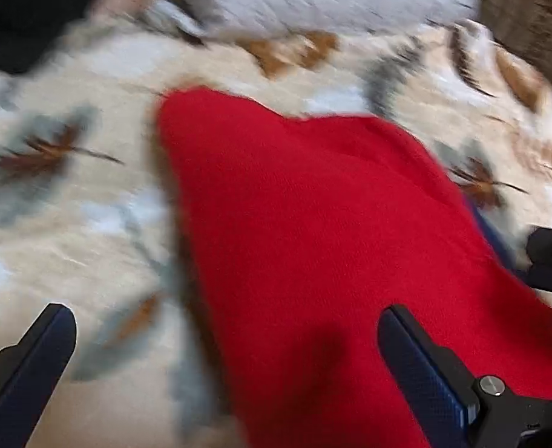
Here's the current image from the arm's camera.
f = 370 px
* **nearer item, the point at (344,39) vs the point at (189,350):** The point at (189,350)
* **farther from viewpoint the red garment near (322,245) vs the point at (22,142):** The point at (22,142)
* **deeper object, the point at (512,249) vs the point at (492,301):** The point at (512,249)
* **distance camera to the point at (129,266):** 8.4 inches
